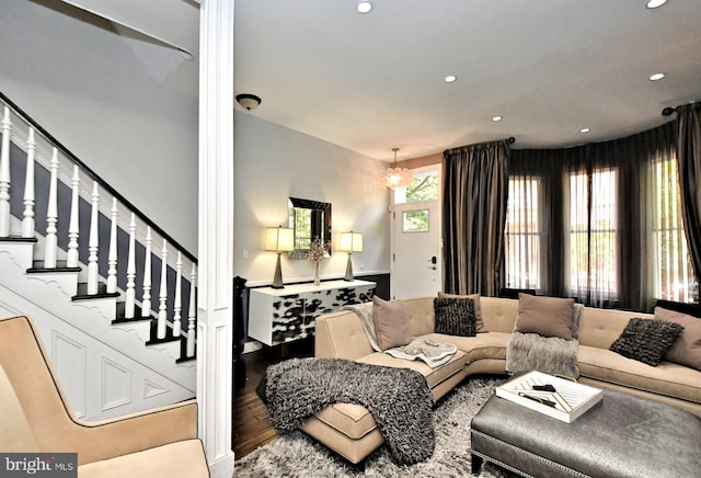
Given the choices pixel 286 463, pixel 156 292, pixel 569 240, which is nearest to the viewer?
pixel 286 463

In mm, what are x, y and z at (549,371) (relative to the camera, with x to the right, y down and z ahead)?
(1604, 1065, 2623)

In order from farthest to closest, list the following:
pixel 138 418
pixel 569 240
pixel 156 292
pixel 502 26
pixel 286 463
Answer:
pixel 569 240 > pixel 156 292 > pixel 502 26 > pixel 286 463 > pixel 138 418

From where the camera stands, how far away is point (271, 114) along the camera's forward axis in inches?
145

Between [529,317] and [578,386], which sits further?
[529,317]

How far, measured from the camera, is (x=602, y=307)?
429cm

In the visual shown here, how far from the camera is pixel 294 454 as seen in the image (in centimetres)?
191

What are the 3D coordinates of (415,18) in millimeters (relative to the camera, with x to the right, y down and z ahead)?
(420, -1421, 2094)

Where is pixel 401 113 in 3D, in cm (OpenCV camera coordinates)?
(56, -139, 361)

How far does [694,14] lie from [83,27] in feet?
14.4

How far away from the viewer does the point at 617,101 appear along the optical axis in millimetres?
3250

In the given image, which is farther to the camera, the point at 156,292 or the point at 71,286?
the point at 156,292

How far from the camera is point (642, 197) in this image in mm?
4023

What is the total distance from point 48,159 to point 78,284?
982 millimetres

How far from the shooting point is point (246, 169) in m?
3.71

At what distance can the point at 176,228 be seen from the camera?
125 inches

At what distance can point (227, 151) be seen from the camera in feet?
5.72

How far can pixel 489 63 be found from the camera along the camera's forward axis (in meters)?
2.62

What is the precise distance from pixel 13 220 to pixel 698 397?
4.76m

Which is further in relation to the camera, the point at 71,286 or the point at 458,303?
the point at 458,303

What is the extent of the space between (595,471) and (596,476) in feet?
0.06

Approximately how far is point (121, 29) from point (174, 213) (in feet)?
5.23

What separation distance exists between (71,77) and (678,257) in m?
6.17
